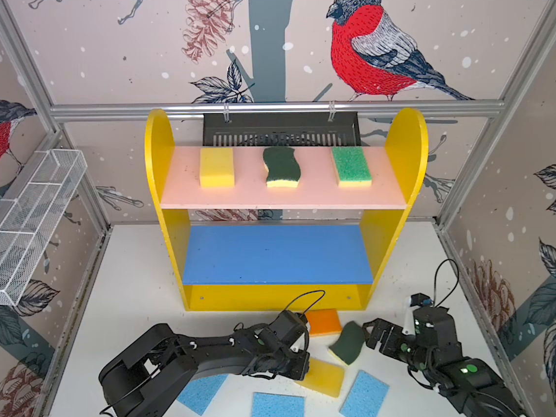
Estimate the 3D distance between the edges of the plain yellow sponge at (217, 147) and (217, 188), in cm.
10.2
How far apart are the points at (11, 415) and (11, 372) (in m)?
0.098
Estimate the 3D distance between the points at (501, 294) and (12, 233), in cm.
123.1
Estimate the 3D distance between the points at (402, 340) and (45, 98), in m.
1.030
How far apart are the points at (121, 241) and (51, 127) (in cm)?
40.0
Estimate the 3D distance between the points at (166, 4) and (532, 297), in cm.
109.7
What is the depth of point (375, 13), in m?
0.813
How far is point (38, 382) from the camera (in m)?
0.913
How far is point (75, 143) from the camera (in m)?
1.031
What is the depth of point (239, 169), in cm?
77.0
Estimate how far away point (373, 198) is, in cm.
71.1
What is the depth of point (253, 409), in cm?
83.0
